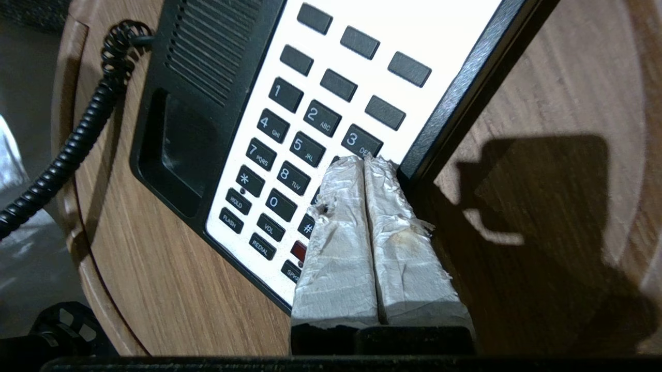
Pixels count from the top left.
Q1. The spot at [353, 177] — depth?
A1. 107 millimetres

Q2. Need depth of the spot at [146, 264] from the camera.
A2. 237 millimetres

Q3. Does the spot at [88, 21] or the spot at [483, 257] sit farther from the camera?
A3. the spot at [88, 21]

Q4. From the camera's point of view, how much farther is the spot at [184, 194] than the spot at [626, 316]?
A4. 56 millimetres

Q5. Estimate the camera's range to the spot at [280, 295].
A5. 162 millimetres

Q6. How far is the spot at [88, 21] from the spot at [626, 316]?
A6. 351 millimetres

